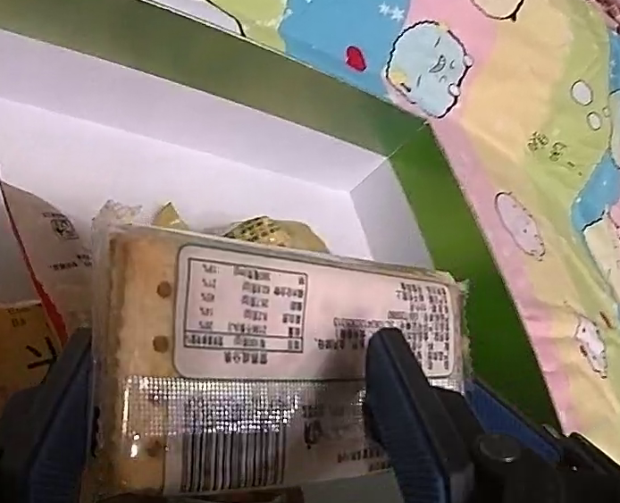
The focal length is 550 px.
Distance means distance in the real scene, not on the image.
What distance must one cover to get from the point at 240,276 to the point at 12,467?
0.063m

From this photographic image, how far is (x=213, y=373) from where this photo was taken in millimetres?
110

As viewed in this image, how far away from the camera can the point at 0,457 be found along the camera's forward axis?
0.071 meters

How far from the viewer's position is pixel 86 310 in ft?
0.449

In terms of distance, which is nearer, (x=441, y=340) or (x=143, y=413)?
(x=143, y=413)

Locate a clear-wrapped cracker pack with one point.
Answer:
(247, 378)

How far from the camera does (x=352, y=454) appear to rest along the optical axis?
12.7cm

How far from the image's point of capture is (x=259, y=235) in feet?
0.618

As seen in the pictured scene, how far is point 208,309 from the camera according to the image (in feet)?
0.369

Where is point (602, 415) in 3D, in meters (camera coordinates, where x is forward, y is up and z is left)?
(0.427, -0.150, -0.264)

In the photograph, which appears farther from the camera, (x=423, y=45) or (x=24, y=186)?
(x=423, y=45)

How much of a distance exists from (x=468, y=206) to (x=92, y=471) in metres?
0.224

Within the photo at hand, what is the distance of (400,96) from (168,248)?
42.1 cm

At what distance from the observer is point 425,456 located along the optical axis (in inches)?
3.33

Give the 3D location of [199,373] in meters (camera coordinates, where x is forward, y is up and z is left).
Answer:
(0.109, -0.025, 0.022)

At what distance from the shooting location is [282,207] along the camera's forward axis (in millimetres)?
290

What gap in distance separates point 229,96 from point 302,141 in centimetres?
5.5

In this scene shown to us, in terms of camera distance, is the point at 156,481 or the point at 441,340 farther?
the point at 441,340
